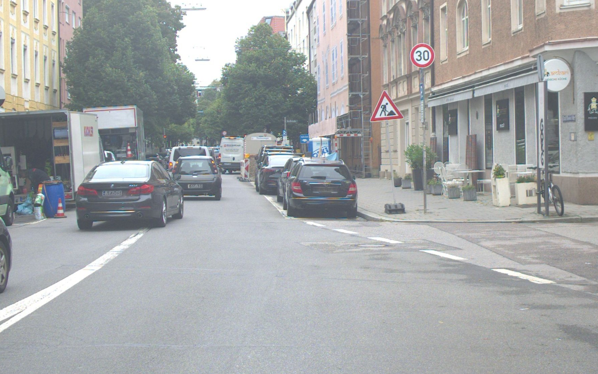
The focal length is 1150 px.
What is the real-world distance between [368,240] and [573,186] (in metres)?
10.2

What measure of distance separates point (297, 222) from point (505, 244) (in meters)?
7.66

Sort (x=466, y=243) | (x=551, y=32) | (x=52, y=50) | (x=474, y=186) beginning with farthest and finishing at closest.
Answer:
(x=52, y=50) > (x=474, y=186) > (x=551, y=32) > (x=466, y=243)

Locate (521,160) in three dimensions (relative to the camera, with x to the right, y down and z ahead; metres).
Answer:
(6.52, -0.76, 33.86)

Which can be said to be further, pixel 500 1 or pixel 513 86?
pixel 500 1

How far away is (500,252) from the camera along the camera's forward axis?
59.0 ft

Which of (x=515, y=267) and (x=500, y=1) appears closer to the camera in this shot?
(x=515, y=267)

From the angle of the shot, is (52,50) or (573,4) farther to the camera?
(52,50)

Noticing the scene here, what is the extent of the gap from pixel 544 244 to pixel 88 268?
292 inches

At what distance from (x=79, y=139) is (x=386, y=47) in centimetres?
3282

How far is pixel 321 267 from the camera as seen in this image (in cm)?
1596

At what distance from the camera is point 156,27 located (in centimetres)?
7395

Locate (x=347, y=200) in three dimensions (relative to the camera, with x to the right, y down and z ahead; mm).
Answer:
(1202, 339, 28363)

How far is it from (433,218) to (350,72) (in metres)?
41.5

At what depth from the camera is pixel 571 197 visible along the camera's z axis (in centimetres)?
2548

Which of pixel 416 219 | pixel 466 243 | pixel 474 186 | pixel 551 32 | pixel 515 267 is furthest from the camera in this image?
pixel 474 186

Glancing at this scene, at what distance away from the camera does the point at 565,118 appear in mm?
29633

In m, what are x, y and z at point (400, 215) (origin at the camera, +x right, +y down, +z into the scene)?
(2.42, 0.68, 27.68)

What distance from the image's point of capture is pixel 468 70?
135 ft

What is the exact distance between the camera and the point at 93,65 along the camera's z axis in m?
73.3

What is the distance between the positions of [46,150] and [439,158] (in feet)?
42.7

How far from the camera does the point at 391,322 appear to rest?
1073 cm

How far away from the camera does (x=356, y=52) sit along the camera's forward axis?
212ft
